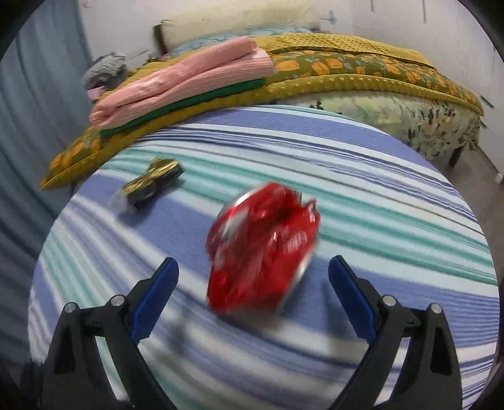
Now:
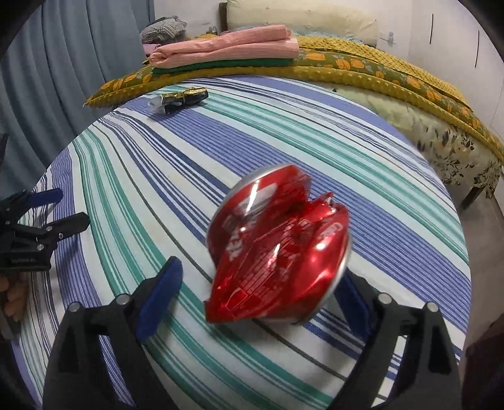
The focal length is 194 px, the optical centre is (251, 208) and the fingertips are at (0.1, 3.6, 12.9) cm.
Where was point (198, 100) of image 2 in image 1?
[173, 180]
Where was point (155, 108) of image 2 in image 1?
[120, 211]
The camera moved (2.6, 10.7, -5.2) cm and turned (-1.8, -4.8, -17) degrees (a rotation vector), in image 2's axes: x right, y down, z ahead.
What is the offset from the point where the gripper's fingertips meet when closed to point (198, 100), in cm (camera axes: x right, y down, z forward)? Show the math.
In image 1: (173, 180)
Lens distortion: too large to triangulate
Depth ≈ 25.9 cm
Right of the camera ≈ -8.2 cm
Down from the camera ≈ -16.6 cm
Offset = (right, down, depth) − fingertips = (-8.2, -16.6, 25.9) − (0.1, 3.6, 12.9) = (-8.3, -20.2, 13.0) cm
Between the fingers? no
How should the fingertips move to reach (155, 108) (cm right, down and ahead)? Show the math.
In image 1: (120, 211)
Lens distortion: too large to triangulate
Depth ≈ 23.5 cm
Right of the camera ≈ -14.4 cm
Down from the camera ≈ -14.9 cm
Offset = (right, down, depth) − fingertips = (-14.4, -14.9, 23.5) − (0.1, 3.6, 12.9) = (-14.5, -18.5, 10.6) cm
Between the fingers? no
